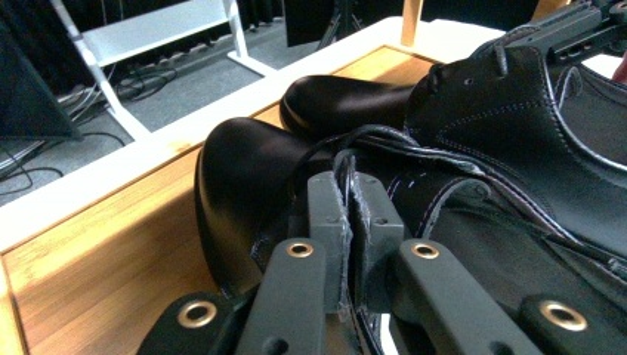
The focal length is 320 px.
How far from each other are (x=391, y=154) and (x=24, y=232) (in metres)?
0.27

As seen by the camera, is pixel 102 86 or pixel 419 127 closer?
pixel 419 127

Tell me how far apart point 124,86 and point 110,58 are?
0.39 m

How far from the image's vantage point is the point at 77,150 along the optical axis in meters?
1.58

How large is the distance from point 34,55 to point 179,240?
7.089 feet

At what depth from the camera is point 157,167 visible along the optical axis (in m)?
0.28

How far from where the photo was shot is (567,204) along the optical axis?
0.14 m

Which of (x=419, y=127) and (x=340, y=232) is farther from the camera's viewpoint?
(x=419, y=127)

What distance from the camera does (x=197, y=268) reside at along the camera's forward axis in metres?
0.21

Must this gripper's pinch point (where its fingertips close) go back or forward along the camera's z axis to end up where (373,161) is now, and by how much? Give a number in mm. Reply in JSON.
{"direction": "forward", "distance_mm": 34}

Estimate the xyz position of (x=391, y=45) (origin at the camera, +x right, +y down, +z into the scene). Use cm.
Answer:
(9.7, -16.6, 40.1)

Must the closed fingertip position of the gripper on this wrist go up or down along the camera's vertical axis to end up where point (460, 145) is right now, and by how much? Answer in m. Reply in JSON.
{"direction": "up", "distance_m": 0.024}

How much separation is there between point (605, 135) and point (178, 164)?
28.2 cm

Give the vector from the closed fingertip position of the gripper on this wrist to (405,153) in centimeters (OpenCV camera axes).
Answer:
(2.9, -1.8, 2.1)

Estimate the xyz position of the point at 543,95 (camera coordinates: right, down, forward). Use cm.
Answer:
(9.5, -3.4, 13.2)

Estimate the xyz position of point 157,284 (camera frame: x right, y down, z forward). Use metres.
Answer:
(-0.098, 0.067, 0.200)

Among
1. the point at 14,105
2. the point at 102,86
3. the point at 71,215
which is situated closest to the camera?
the point at 71,215

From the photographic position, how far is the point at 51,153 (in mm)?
1583

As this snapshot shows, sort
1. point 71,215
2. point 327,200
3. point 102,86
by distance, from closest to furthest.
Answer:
point 327,200
point 71,215
point 102,86

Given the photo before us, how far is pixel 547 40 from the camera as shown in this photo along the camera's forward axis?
0.16 m

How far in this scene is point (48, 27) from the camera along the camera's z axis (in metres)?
1.67

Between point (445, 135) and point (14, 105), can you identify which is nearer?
point (445, 135)

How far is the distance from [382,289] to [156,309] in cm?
16.3

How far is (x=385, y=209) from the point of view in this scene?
85mm

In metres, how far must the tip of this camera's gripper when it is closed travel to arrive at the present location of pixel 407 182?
0.03

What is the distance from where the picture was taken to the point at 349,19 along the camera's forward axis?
148.5 cm

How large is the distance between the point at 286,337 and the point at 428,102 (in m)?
0.16
